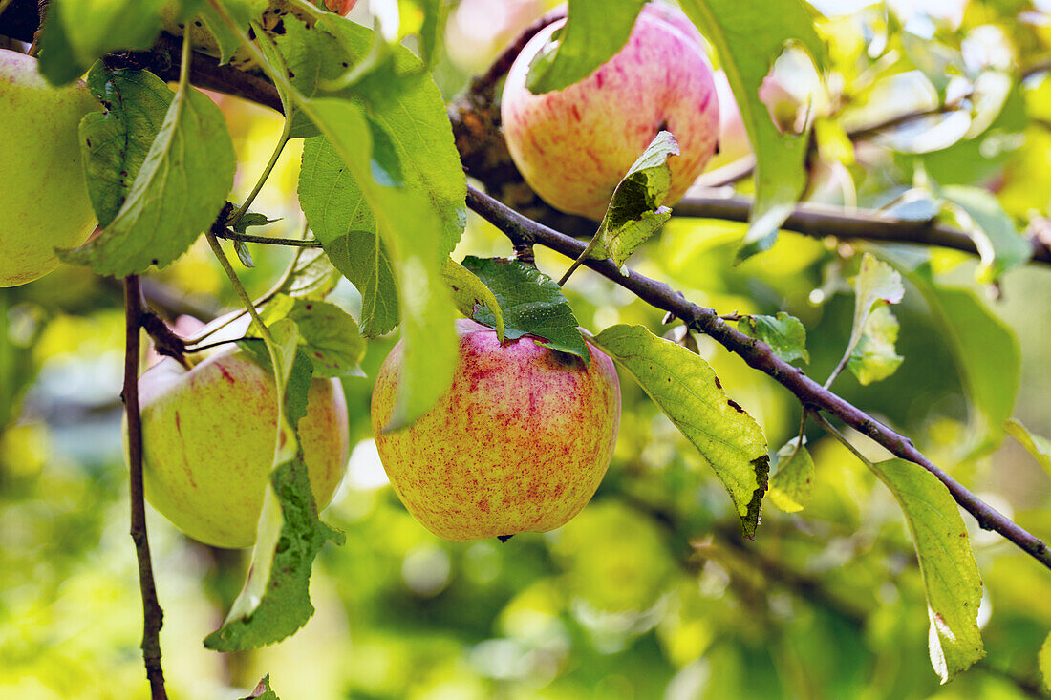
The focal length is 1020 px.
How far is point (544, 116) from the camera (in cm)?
40.2
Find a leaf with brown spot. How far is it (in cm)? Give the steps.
Location: (697, 412)
Edge pixels: (624, 326), (765, 492)
Size in pixels = sqrt((765 - 624)^2 + (492 - 326)^2) = 218 px
True size ≈ 6.5 cm
Depth = focal length * true size / size in pixels = 1020 * 6.5 / 218 = 30.4 cm
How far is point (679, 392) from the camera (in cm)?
31.0
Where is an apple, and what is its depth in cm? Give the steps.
Location: (501, 437)
Edge pixels: (387, 473), (618, 399)
Size in pixels = sqrt((618 - 387)^2 + (473 - 399)^2) = 243 px
True size ≈ 7.5 cm
Depth = focal length * true size / size in pixels = 1020 * 7.5 / 243 = 31.5 cm
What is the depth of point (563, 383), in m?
0.317
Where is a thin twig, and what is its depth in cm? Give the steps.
Location: (137, 493)
Edge pixels: (127, 279), (156, 698)
Size in pixels = sqrt((156 - 127)^2 + (698 - 279)^2) = 420 px
True size ≈ 14.7 cm
Depth = focal length * true size / size in pixels = 1020 * 14.7 / 420 = 35.7 cm
